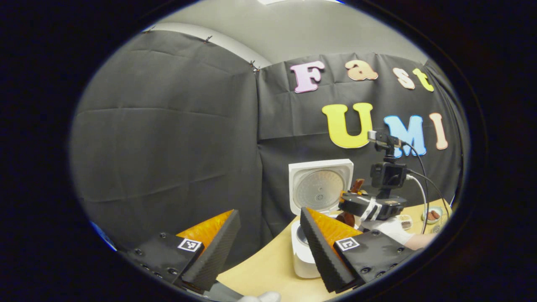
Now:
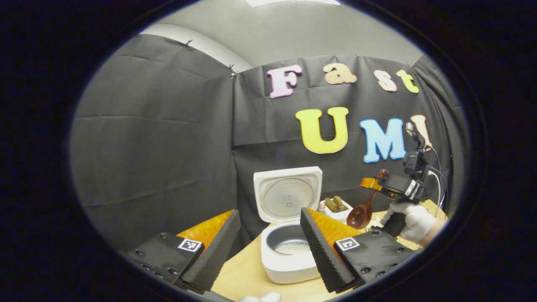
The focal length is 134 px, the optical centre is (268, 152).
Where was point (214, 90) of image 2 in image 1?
[238, 84]
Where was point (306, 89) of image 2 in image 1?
[330, 85]
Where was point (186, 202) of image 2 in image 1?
[211, 195]
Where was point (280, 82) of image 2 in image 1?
[304, 77]
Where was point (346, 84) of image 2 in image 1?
[369, 81]
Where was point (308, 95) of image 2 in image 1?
[333, 90]
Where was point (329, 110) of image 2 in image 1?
[355, 106]
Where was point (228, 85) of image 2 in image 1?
[251, 80]
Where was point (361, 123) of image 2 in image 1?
[385, 119]
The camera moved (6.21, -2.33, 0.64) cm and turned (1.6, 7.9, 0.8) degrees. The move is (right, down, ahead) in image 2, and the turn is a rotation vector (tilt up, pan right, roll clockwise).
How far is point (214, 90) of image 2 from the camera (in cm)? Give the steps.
Match in image 1: (238, 84)
Lens distortion: too large to triangulate
Depth by eye ≈ 90.8 cm
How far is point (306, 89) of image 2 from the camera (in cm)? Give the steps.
Match in image 1: (330, 85)
Lens distortion: too large to triangulate
Depth by eye ≈ 88.9 cm
